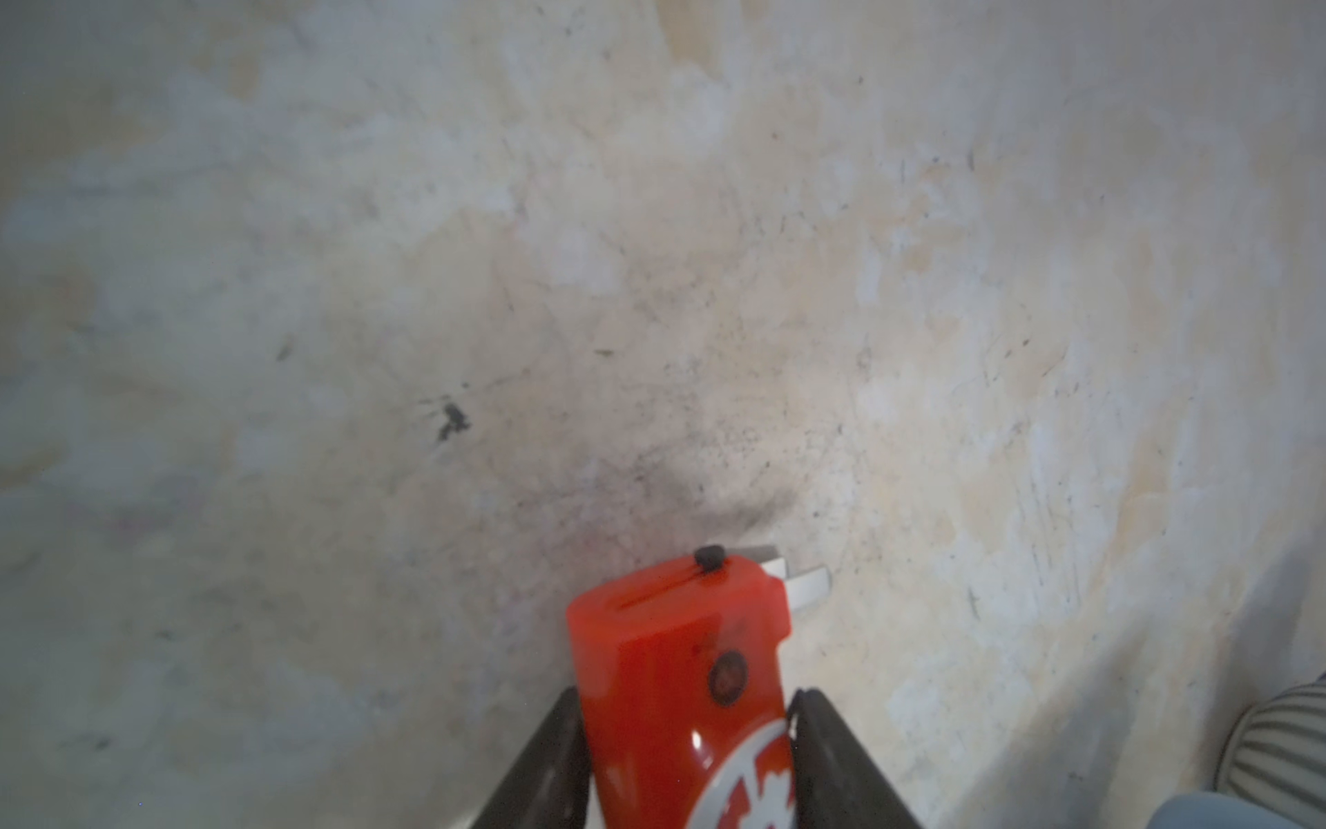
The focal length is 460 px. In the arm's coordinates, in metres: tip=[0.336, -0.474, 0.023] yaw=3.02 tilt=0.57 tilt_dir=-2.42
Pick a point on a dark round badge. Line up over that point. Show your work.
Dark round badge: pixel (729, 666)
Where the gripper would land: (680, 702)
Gap right in the image ~ -0.002 m
Gap up in the image ~ 0.019 m
Image right, in the arm's axes = (cos(yaw), sin(yaw)) = (cos(3.02), sin(3.02)) = (-0.993, 0.121)
Image up, in the arm's axes = (-sin(yaw), cos(yaw)) = (-0.121, -0.993)
Move = gap right * image right + gap up * image up = -0.002 * (-0.993, 0.121) + 0.019 * (-0.121, -0.993) = (0.000, -0.019) m
New position = tip + move = (0.336, -0.474) + (0.000, -0.019) = (0.336, -0.493) m
Length of the move = sqrt(0.000**2 + (-0.019)**2) = 0.019 m
Lined up before the move (within 0.02 m)? 0.019 < 0.02, so yes
